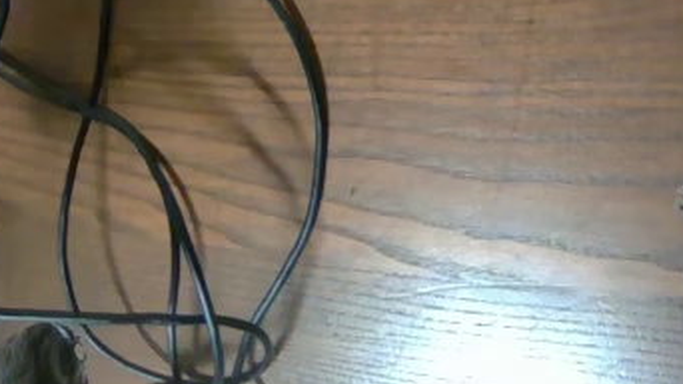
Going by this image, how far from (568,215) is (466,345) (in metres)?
0.077

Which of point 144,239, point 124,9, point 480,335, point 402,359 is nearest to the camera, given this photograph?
point 480,335

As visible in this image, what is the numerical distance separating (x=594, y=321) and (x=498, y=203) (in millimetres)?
62

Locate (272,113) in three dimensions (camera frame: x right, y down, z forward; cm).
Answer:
(-3.3, -3.9, 32.0)

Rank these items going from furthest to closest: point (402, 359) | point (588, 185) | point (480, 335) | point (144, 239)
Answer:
point (144, 239), point (402, 359), point (480, 335), point (588, 185)

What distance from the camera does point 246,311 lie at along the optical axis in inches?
13.88

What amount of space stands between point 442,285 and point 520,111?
87mm

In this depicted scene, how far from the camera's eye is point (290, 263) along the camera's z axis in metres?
0.332

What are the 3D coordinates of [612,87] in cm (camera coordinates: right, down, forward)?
(10.6, -4.1, 24.6)

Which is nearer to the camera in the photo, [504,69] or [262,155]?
[504,69]

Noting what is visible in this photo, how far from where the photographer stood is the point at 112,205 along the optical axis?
38.2 centimetres

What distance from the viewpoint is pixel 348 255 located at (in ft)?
1.039

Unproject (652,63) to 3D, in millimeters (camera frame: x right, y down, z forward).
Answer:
(119, -49, 238)

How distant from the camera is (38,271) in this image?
423 millimetres

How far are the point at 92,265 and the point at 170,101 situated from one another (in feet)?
0.391

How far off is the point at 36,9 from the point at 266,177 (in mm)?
179

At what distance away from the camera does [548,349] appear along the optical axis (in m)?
0.280

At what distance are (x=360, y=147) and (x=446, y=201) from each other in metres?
0.047

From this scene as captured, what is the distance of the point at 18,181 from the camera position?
0.416 metres

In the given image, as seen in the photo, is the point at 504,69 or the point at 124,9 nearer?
the point at 504,69

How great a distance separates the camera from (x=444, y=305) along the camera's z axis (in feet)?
0.979

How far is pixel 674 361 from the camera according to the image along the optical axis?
0.843 feet

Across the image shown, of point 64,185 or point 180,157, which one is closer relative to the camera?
point 180,157
